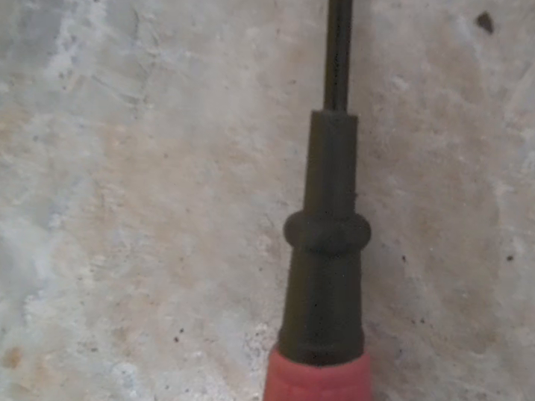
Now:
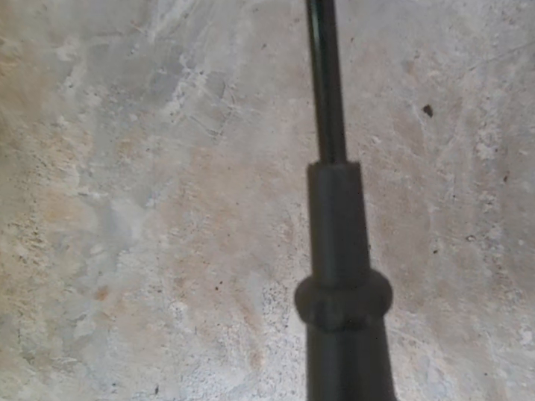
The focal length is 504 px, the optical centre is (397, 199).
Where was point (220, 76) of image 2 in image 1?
[128, 2]
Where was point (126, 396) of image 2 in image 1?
out of view
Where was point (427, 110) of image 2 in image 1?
[484, 21]
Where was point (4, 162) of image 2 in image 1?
out of view
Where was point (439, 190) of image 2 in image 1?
[512, 157]
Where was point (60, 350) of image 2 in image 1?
out of view
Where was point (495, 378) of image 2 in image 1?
out of view
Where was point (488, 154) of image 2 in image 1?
out of view
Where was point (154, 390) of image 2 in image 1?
out of view
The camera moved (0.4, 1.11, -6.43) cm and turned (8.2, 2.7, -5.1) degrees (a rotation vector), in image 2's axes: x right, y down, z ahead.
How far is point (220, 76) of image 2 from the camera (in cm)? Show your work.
Match in image 1: (128, 2)
Lens distortion: small, but non-square pixels can throw off triangulation
Estimated depth ≈ 16.2 cm
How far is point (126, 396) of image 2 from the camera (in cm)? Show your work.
Match in image 1: out of view, so can't triangulate
Estimated depth ≈ 16.8 cm
